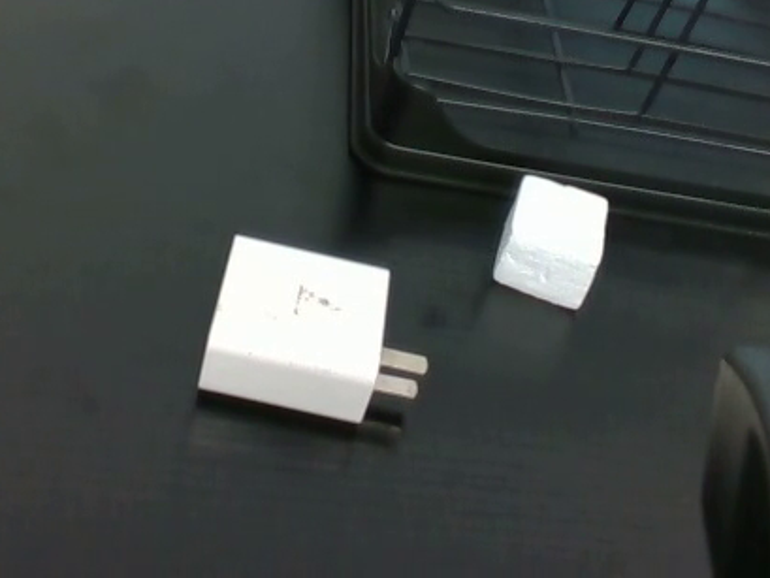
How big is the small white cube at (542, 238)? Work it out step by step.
True size ≈ 3.9 cm
Opposite edges: (505, 226), (601, 258)
Apparent size = sqrt((601 - 505)^2 + (258 - 226)^2) = 101 px
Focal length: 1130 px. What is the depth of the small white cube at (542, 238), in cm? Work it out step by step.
Distance = focal length * true size / apparent size = 1130 * 3.9 / 101 = 43.6 cm
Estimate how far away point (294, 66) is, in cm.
53.4
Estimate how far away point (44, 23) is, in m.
0.518
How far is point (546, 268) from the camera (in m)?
0.442
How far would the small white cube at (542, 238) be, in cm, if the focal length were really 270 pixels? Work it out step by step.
Distance = focal length * true size / apparent size = 270 * 3.9 / 101 = 10.4 cm
